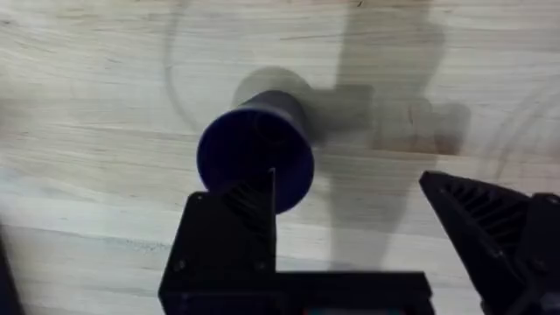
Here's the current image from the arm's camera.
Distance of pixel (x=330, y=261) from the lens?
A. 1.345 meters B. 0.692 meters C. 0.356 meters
C
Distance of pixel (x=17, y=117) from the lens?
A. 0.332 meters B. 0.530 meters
A
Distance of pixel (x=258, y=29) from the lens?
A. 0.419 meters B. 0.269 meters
B
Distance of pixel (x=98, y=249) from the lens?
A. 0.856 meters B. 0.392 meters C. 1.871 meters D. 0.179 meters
B
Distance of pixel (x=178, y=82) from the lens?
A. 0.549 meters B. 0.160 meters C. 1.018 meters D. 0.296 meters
D
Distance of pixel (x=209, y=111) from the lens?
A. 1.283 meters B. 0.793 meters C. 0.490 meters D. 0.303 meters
D
